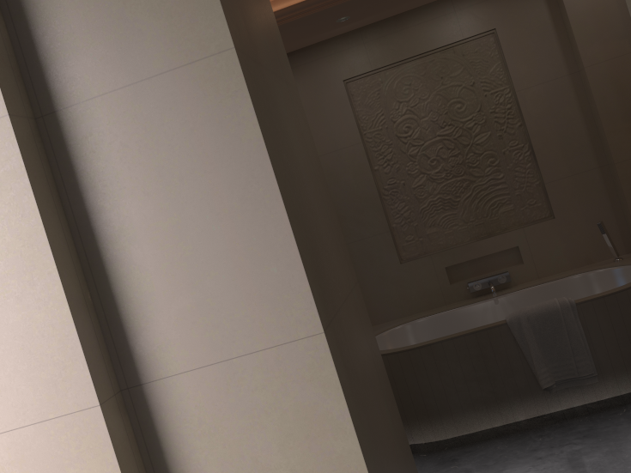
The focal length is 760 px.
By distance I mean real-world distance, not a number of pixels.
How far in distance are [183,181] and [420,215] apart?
3.74 meters

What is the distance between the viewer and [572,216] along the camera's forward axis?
200 inches

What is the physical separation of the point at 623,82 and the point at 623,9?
461 mm

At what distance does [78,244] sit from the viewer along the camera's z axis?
169 centimetres

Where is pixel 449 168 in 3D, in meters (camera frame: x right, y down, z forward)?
(0.91, -0.46, 5.19)

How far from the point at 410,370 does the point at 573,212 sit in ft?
5.56

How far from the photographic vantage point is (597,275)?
16.0ft

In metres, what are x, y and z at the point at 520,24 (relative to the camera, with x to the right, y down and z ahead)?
(1.36, -1.40, 5.02)

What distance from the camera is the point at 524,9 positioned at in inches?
197

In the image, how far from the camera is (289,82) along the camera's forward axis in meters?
2.26

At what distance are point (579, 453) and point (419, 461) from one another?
857 mm

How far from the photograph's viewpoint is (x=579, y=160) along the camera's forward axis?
198 inches

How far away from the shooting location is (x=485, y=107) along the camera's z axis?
5.12 metres

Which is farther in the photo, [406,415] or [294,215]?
[406,415]

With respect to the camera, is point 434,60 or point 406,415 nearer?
point 406,415

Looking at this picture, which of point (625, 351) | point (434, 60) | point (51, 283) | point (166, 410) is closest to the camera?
point (51, 283)

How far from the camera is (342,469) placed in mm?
1638

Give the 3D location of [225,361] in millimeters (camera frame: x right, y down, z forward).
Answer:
(-196, 272, 1657)

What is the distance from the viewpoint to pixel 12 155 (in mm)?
1574

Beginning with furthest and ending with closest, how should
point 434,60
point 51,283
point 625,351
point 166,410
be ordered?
point 434,60 → point 625,351 → point 166,410 → point 51,283

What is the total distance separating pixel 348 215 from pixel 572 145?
1556 mm

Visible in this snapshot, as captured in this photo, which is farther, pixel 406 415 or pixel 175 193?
pixel 406 415

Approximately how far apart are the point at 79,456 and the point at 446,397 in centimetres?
292
